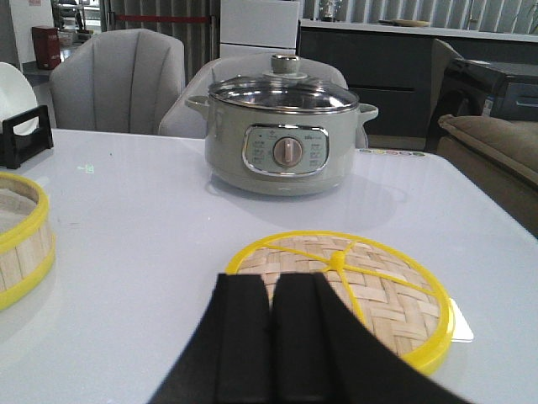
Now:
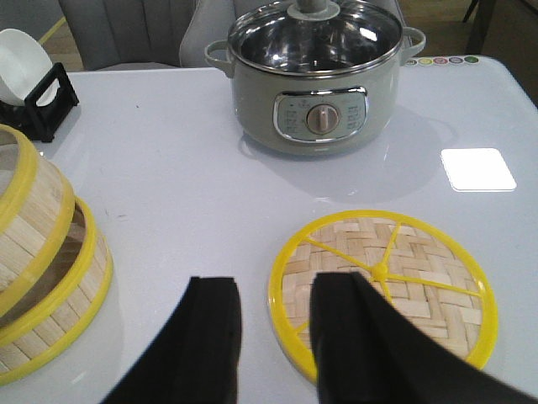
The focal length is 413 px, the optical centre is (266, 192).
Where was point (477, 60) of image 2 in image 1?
[423, 155]
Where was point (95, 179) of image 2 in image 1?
[54, 197]
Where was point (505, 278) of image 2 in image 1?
[461, 294]
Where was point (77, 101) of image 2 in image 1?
[52, 145]
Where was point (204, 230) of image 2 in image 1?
[160, 240]
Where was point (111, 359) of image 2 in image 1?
[31, 333]
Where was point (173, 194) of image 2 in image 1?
[133, 212]
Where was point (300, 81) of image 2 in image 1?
[270, 114]
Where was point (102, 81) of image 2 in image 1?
[80, 136]
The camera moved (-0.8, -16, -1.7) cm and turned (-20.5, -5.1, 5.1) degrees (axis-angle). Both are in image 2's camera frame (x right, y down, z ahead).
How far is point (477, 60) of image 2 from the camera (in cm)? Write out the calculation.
Same point in image 1: (423, 155)
Lens distortion: small
With the camera's turn undone = (423, 155) rotated by (20.5, 5.1, -5.1) degrees = (476, -30)
Parallax in y = -30 - 60 = -90 px
Pixels from centre = -30 - 192 = -222 px
Depth = (focal length × move down - pixels from centre × move ahead) / parallax = (413 × (-16) - (-222) × (-1.7)) / (-90) = (-6608 - 377.4) / (-90) = -6985.4 / (-90) = 77.6 cm
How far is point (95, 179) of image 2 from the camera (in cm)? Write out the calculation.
Same point in image 1: (54, 197)
Lens distortion: small
With the camera's turn undone = (54, 197) rotated by (20.5, 5.1, -5.1) degrees = (84, 65)
Parallax in y = 65 - 179 = -114 px
Pixels from centre = 65 - 192 = -127 px
Depth = (focal length × move down - pixels from centre × move ahead) / parallax = (413 × (-16) - (-127) × (-1.7)) / (-114) = (-6608 - 215.9) / (-114) = -6823.9 / (-114) = 59.9 cm
